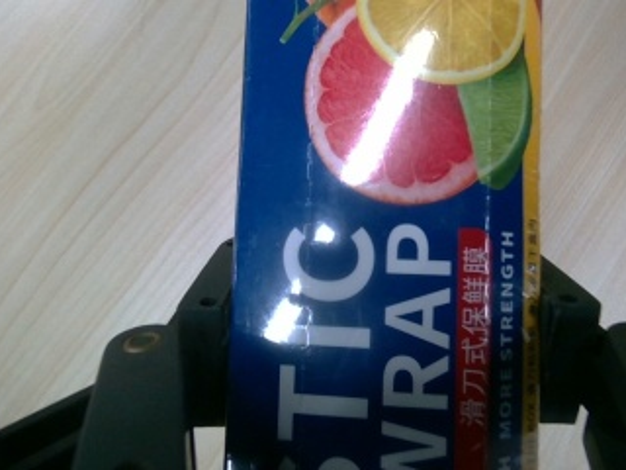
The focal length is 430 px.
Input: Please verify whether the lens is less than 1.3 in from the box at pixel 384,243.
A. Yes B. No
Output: B
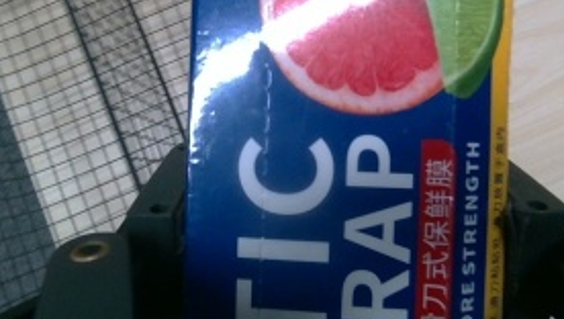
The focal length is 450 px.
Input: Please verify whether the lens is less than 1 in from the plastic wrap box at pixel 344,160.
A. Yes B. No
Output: B
